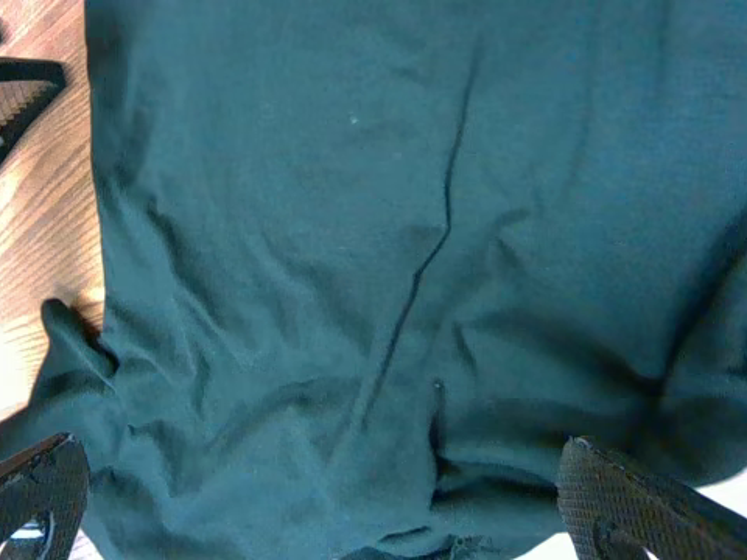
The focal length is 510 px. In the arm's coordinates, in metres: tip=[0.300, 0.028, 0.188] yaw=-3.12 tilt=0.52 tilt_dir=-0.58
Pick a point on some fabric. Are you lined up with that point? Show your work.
Fabric: at (462, 215)
Spot straight below the gripper: (480, 295)
Offset right in the picture ~ -0.012 m
Offset up in the picture ~ 0.042 m
Picture right, in the arm's axes = (cos(yaw), sin(yaw)) = (cos(-3.12), sin(-3.12)) = (-1.000, -0.022)
Picture up, in the arm's axes = (-sin(yaw), cos(yaw)) = (0.022, -1.000)
Move = offset right * picture right + offset up * picture up = -0.012 * (-1.000, -0.022) + 0.042 * (0.022, -1.000) = (0.013, -0.042) m
New position = tip + move = (0.300, 0.028) + (0.013, -0.042) = (0.313, -0.014) m
Length of the move = sqrt(0.013**2 + (-0.042)**2) = 0.044 m
Lined up (within 0.02 m)? 0.044 >= 0.02, so no
